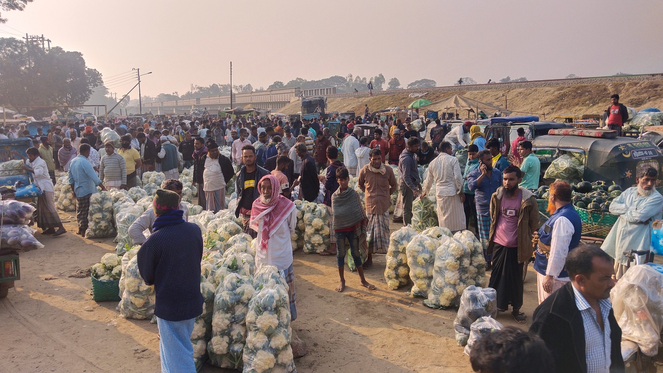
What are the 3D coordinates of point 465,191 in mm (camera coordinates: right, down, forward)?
(2211, 90, 7312)

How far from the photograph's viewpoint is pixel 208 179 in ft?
26.6

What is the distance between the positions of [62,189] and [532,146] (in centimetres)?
1135

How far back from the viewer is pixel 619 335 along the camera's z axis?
2354 mm

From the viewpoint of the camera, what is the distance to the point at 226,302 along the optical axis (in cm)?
408

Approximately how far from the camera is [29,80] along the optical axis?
48156 mm

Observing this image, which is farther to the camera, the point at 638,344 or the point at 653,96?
the point at 653,96

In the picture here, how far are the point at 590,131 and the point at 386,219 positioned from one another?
502cm

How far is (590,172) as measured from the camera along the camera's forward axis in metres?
8.30

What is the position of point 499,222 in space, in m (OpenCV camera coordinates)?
(1.88, 0.40, 4.95)

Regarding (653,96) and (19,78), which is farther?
(19,78)

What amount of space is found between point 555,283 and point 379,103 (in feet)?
174

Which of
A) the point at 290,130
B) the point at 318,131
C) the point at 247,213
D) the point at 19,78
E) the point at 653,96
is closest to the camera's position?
the point at 247,213

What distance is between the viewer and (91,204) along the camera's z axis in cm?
860

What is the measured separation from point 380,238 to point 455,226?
1.18 m

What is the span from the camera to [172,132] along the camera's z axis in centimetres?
2089

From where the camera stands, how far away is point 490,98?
4238 centimetres

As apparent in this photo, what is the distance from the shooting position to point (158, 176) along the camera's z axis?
11430 mm

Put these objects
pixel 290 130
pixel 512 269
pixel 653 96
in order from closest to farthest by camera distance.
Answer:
pixel 512 269, pixel 290 130, pixel 653 96

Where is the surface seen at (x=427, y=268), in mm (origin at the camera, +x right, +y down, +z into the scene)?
(1206, 1029, 5535)

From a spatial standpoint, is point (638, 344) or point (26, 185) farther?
point (26, 185)

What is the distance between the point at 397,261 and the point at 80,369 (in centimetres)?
384

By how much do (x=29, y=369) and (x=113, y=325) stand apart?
970 millimetres
